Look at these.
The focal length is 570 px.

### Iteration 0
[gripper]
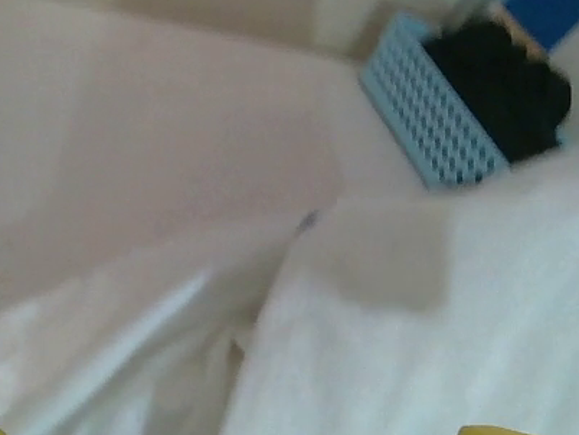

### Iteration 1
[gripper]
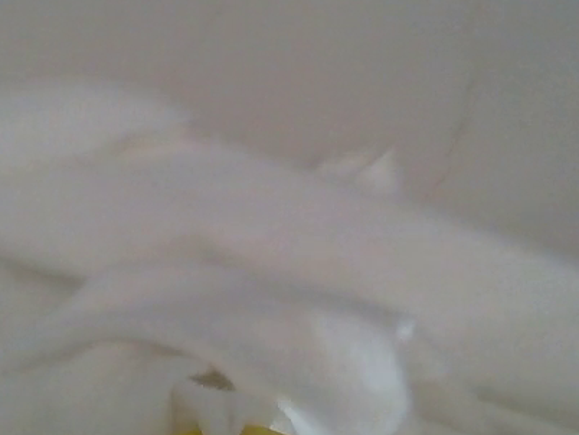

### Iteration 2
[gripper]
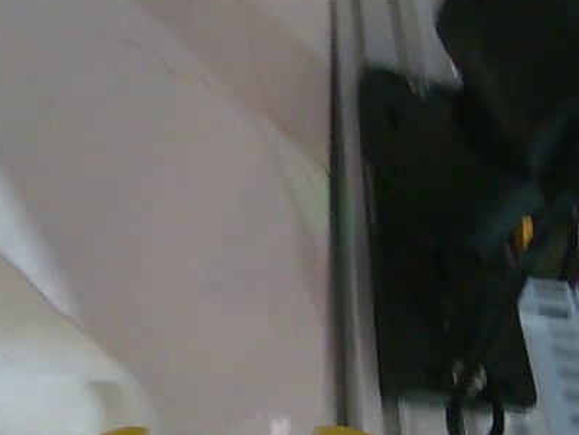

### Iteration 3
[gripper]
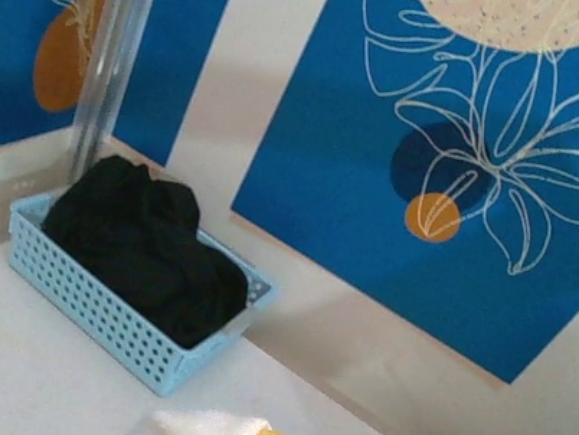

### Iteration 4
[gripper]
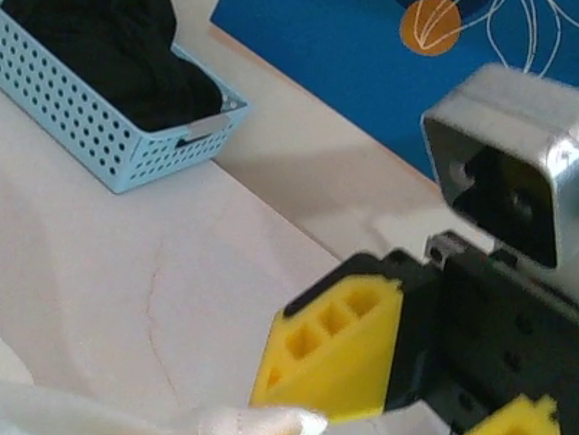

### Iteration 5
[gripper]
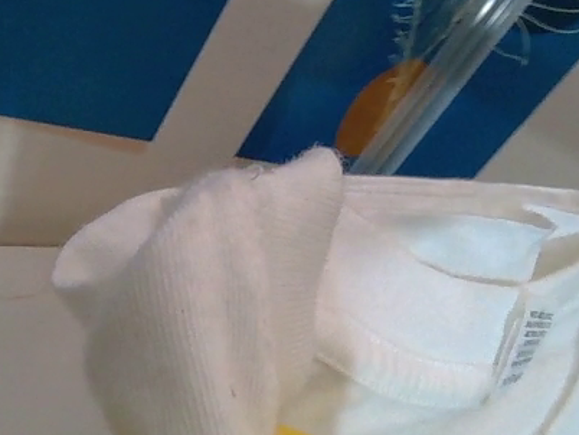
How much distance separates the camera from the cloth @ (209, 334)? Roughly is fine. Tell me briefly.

Depth: 64 mm.

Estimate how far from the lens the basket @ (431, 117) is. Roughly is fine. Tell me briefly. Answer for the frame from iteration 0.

622 mm from the camera.

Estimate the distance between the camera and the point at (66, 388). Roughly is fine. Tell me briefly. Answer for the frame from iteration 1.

Its depth is about 149 mm.

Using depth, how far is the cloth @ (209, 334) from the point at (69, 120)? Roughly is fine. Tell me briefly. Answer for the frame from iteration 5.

471 mm or so.

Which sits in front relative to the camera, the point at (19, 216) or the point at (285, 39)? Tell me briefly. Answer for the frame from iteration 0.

The point at (19, 216) is the nearer one.

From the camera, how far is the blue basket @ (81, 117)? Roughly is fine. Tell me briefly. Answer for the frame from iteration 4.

That's 539 mm.

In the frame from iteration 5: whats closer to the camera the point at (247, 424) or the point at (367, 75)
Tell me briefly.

Should be the point at (247, 424).

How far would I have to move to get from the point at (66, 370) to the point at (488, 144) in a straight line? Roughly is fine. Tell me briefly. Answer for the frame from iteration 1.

Roughly 192 mm in a straight line.

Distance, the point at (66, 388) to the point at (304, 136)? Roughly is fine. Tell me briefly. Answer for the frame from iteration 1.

Around 135 mm.

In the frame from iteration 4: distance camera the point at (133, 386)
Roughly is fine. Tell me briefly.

Somewhere near 405 mm.

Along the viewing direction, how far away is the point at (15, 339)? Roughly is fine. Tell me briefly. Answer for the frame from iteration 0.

268 mm from the camera.

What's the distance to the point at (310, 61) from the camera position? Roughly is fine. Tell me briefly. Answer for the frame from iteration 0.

Depth: 665 mm.

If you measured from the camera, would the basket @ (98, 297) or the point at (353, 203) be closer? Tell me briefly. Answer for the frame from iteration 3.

That would be the basket @ (98, 297).

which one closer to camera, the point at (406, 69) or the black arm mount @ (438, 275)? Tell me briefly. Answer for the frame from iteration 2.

Closer: the black arm mount @ (438, 275)

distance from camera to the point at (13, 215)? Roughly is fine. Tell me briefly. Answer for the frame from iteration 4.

It's 467 mm away.

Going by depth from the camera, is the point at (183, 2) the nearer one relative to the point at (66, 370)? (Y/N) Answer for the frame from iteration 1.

N

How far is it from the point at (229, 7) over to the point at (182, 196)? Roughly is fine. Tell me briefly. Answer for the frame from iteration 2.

~146 mm

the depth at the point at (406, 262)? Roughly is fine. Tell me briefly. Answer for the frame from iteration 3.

It's about 704 mm away.

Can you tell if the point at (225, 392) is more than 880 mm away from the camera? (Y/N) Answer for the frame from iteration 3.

N

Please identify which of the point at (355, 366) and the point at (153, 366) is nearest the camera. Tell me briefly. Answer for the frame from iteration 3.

The point at (153, 366), by the look of it.

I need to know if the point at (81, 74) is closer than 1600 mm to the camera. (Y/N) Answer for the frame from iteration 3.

Y

